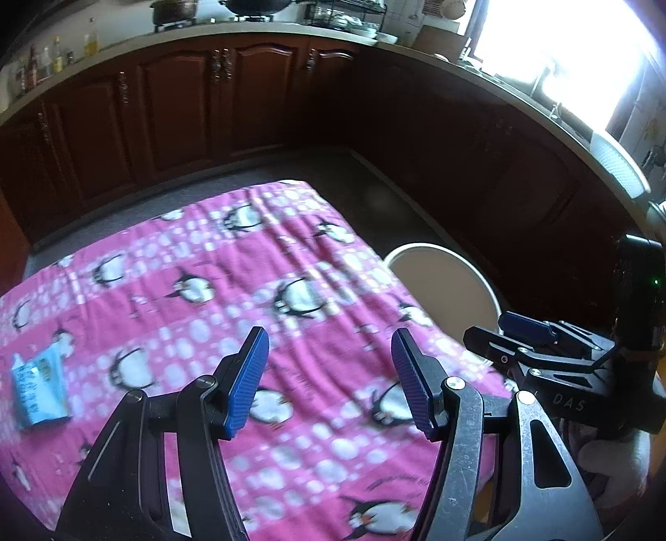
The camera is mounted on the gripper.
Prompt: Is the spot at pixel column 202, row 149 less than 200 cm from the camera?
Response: Yes.

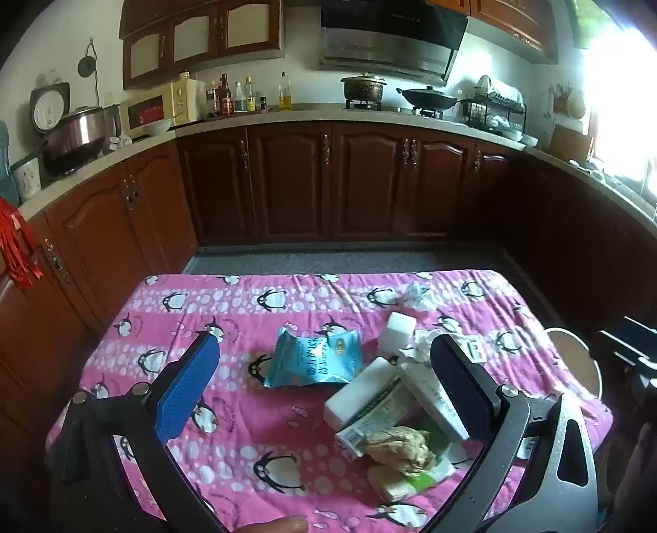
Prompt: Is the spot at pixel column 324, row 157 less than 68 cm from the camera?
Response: No.

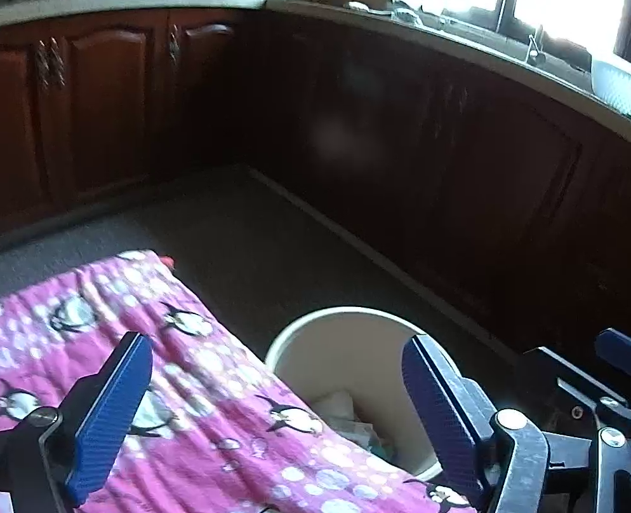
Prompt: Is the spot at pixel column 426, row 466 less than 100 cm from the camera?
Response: Yes.

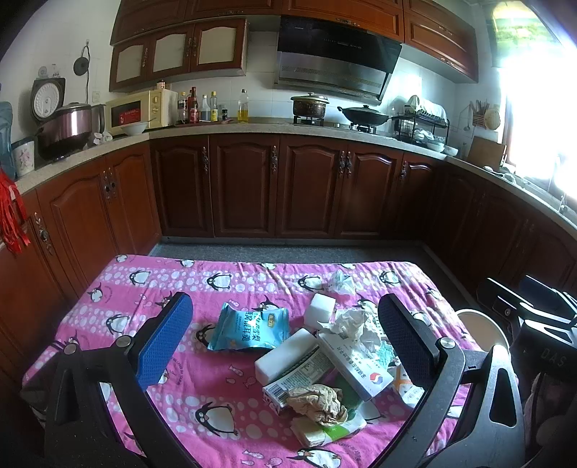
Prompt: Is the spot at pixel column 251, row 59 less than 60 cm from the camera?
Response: No.

